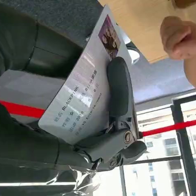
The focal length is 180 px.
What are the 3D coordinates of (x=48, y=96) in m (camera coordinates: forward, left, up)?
(2.811, 0.754, 0.028)

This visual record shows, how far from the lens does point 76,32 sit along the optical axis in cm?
151.1

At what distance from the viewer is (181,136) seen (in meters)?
2.92

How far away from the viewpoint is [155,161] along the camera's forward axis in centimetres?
311.8

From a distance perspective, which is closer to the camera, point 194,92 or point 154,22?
point 154,22

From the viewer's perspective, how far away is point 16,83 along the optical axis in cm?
236.0

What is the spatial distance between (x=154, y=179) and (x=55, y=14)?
299.9cm

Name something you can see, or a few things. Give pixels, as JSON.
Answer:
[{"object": "white printed card", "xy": [81, 94]}]

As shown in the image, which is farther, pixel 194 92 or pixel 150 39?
pixel 194 92

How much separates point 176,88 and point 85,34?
195.4 cm

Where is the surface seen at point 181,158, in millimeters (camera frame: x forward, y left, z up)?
(2885, -1433, -1043)

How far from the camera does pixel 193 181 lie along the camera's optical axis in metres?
2.66

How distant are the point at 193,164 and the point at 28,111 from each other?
2877 millimetres

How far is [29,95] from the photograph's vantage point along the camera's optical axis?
9.004ft

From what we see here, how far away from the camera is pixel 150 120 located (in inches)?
135.77

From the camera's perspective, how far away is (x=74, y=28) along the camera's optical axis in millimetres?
1463

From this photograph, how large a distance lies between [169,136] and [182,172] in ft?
2.12

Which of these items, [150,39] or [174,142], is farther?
[174,142]
